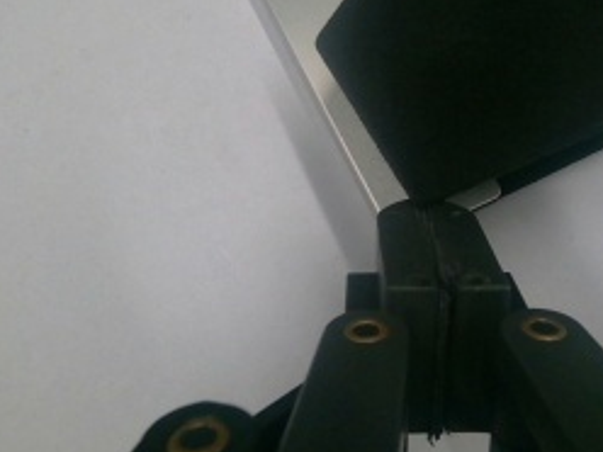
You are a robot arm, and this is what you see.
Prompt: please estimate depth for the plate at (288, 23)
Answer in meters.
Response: 0.147 meters

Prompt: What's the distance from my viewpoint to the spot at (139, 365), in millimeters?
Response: 122 millimeters

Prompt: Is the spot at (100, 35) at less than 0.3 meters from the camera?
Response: yes

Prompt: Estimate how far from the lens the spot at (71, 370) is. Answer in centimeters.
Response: 12.3 centimeters

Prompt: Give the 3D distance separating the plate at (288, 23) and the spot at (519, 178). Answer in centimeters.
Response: 7.6 centimeters

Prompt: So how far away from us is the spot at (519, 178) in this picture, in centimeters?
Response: 12.6 centimeters

